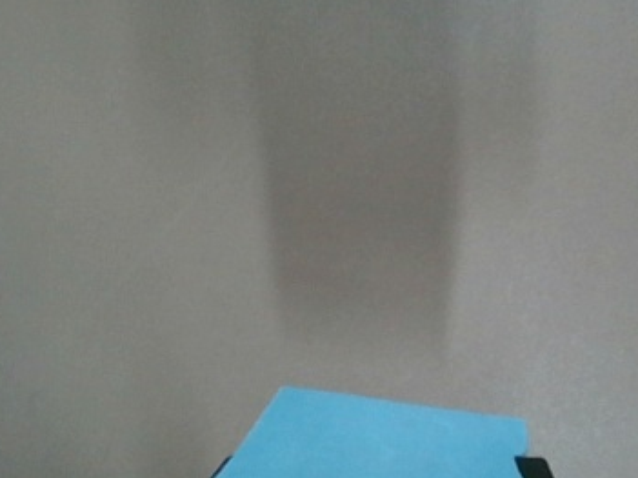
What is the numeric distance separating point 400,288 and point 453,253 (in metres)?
0.025

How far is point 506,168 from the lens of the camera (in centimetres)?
26.2

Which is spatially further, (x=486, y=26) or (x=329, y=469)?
(x=486, y=26)

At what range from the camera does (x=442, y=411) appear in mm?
166

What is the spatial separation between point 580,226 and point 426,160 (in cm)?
6.5

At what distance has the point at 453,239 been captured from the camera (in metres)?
0.270

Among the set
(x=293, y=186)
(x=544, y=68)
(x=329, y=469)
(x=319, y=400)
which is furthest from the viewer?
(x=293, y=186)

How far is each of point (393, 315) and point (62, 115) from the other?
151 millimetres

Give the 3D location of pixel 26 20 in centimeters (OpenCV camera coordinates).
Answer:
(-11.0, -8.3, 29.1)

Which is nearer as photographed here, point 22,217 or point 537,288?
point 537,288

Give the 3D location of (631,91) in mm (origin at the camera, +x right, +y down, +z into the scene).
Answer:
(117, -55, 250)

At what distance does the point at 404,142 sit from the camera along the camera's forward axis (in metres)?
0.269

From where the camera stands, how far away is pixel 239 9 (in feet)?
0.900

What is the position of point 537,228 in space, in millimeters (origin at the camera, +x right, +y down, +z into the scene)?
(84, -4, 263)

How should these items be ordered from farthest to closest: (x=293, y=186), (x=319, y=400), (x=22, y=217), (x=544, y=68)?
(x=22, y=217) → (x=293, y=186) → (x=544, y=68) → (x=319, y=400)

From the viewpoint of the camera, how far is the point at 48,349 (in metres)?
0.309

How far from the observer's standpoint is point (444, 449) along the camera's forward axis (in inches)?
5.65

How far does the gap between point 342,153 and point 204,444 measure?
5.29 inches

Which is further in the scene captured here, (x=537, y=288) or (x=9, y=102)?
(x=9, y=102)

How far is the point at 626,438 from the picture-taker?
267mm

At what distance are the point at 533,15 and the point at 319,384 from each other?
166 mm

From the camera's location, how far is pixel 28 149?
29.8cm

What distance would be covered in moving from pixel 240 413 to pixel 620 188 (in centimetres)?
17.7
